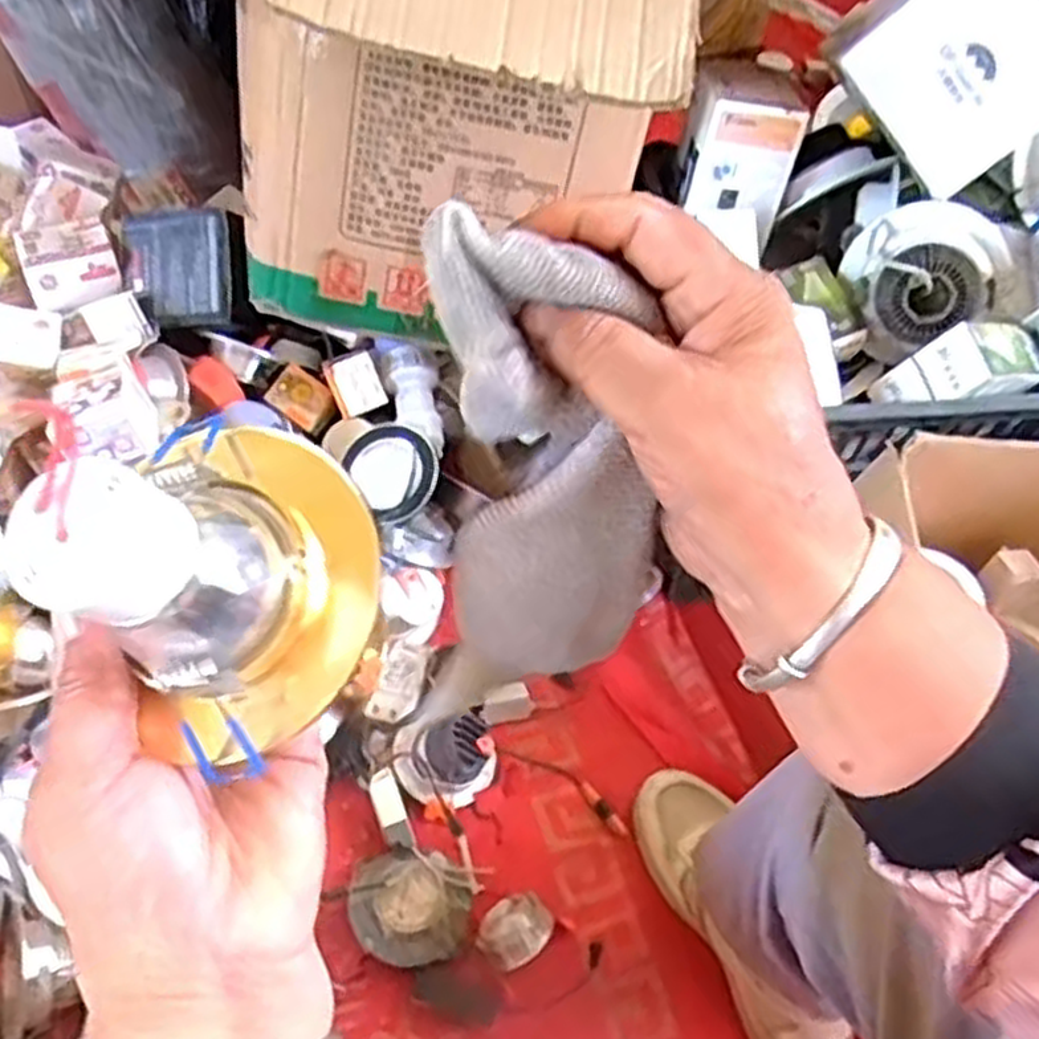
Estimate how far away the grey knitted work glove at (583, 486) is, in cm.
29.1
